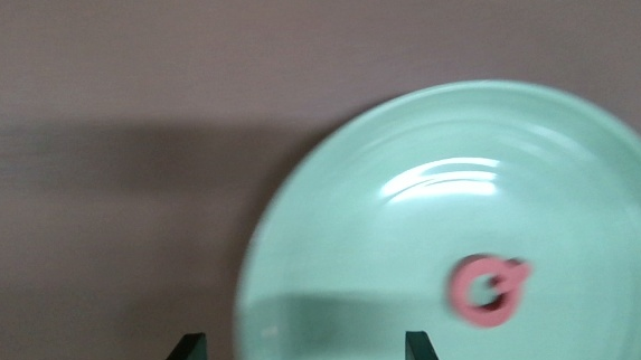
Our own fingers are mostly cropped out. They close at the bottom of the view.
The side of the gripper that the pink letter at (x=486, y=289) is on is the right.
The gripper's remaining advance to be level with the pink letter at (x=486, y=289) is 1.3in.
